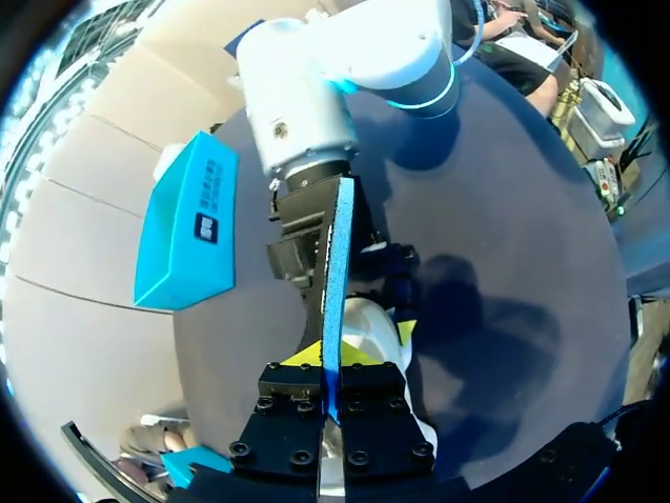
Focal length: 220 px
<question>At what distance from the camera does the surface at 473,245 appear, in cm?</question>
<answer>22.8cm.</answer>
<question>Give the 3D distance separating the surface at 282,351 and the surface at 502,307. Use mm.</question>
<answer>309mm.</answer>
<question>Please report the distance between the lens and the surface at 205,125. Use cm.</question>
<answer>181.9cm.</answer>
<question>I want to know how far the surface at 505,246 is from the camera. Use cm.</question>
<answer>20.8cm.</answer>
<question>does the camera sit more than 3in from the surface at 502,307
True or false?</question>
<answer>True.</answer>
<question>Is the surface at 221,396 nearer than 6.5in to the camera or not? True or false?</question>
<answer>False.</answer>
